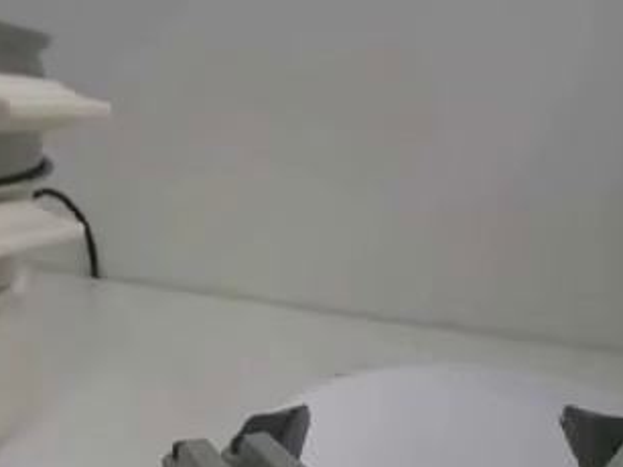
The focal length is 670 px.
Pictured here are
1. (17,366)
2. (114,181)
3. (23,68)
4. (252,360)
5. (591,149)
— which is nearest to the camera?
(23,68)

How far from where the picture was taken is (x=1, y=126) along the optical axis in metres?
0.294

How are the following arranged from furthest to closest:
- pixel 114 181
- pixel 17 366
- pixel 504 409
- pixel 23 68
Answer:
pixel 114 181
pixel 504 409
pixel 17 366
pixel 23 68

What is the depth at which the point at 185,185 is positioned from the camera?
678 millimetres

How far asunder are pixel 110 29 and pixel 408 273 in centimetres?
36.6

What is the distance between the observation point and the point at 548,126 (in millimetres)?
611

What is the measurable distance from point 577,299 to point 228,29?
1.401 ft

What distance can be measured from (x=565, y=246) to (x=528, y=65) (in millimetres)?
177

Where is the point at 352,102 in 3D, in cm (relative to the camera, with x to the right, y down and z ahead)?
(4.0, -12.4, 63.8)

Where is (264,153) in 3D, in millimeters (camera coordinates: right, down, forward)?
(-42, -77, 659)

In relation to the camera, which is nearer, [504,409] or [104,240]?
[504,409]

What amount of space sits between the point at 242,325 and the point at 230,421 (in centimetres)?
18.4

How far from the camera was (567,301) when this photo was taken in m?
0.638

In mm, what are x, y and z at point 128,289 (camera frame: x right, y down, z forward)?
(-175, 56, 680)

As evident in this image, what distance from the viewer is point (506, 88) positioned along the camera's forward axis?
2.006 feet

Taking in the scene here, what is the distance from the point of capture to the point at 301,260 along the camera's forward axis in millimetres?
673

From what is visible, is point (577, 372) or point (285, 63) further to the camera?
point (285, 63)

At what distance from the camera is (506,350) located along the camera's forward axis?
0.620 meters

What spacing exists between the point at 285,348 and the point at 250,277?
0.132 m

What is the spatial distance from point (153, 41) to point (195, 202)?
0.508ft

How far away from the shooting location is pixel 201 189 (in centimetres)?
67.6

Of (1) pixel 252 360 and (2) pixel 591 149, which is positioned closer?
(1) pixel 252 360

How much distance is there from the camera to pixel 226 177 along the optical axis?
2.196 ft
